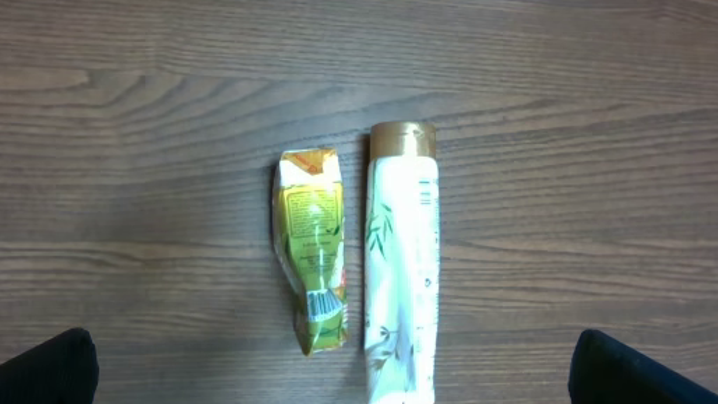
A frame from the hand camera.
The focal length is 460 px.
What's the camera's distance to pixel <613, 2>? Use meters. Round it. 0.42 m
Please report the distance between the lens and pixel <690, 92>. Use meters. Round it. 0.43 m
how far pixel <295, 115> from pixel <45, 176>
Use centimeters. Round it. 18 cm
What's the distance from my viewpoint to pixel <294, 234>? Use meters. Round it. 0.28 m
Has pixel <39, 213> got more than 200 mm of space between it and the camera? Yes
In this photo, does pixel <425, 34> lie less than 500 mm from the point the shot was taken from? Yes
